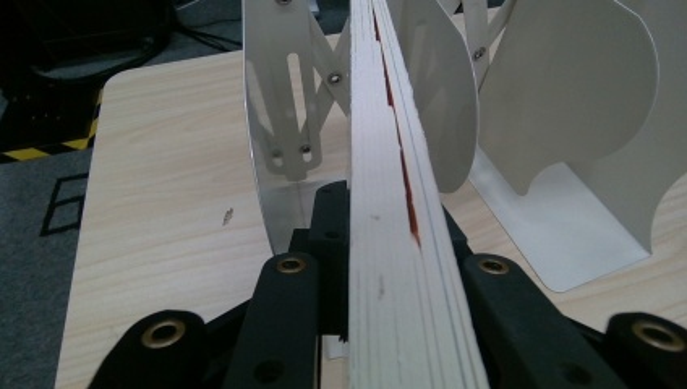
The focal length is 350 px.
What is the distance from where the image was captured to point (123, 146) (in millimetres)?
314

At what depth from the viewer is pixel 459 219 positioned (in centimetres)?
26.7

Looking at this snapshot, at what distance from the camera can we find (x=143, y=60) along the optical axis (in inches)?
52.14

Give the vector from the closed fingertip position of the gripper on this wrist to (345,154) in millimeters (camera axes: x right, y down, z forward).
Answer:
(-7, -41, 194)

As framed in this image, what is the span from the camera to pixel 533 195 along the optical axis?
0.28 metres

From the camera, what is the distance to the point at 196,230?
265mm

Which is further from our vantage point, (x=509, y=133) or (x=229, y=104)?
(x=229, y=104)

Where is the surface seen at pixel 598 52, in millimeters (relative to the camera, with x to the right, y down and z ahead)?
(125, -69, 169)

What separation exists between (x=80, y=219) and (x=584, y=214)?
1.17 metres

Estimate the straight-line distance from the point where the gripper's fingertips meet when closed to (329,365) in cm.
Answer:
13.2

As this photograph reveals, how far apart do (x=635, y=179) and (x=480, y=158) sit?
10.6 centimetres

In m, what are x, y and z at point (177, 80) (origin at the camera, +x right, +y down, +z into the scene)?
(-0.173, -0.120, 0.368)

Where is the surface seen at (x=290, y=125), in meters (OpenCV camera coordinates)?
(-0.034, -0.046, 0.237)

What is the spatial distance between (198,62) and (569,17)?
34.9 centimetres

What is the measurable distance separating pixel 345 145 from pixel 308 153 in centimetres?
5.2

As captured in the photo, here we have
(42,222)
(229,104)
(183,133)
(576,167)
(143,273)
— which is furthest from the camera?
(42,222)

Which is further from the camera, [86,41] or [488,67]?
[86,41]

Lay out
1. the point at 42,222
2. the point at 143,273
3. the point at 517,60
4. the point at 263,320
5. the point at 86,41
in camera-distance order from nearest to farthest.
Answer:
1. the point at 263,320
2. the point at 517,60
3. the point at 143,273
4. the point at 42,222
5. the point at 86,41

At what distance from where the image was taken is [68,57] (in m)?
1.29

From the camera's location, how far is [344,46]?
0.21m

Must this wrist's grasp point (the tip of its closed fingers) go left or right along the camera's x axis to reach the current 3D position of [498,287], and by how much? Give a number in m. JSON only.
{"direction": "right", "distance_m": 0.020}

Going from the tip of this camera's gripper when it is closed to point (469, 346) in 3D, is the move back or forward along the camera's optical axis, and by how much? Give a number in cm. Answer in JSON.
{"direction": "back", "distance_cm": 5.3}

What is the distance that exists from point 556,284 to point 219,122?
1.004 feet

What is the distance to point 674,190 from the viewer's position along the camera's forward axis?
0.28 m

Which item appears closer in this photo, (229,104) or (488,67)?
(488,67)

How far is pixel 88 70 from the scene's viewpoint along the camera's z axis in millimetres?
1301
